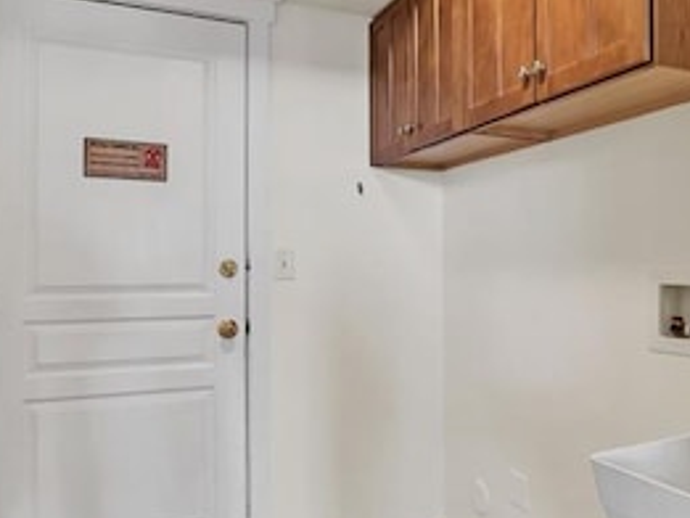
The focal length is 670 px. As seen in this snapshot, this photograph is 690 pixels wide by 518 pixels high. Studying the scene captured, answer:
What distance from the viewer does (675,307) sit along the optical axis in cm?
164

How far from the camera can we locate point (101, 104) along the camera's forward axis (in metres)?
2.51

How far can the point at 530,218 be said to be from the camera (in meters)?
2.22

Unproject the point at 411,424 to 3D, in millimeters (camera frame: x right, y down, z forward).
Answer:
(308, 707, 2839)

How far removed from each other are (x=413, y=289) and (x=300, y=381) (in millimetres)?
605

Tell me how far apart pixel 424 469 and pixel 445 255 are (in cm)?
93

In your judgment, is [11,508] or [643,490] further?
[11,508]

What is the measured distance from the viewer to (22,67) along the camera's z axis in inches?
96.3

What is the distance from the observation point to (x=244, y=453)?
264 centimetres

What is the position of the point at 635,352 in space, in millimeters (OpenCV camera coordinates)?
(808, 258, 1730)

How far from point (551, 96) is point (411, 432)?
170cm

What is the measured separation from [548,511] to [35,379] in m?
1.77

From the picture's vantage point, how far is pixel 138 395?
8.31 feet

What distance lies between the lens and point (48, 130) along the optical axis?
8.09 feet

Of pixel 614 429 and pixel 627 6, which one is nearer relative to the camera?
pixel 627 6

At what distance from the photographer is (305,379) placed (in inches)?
107

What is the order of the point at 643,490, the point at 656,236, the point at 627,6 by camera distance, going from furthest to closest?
the point at 656,236 → the point at 627,6 → the point at 643,490

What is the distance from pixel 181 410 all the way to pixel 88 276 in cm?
58

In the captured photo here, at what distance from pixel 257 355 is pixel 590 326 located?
1.30 metres

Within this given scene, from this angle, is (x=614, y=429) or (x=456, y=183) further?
(x=456, y=183)

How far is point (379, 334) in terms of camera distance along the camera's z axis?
2.81 meters

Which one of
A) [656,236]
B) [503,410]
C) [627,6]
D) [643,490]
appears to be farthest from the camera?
[503,410]

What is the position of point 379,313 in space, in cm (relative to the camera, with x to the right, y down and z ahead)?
(17, 23, 281)
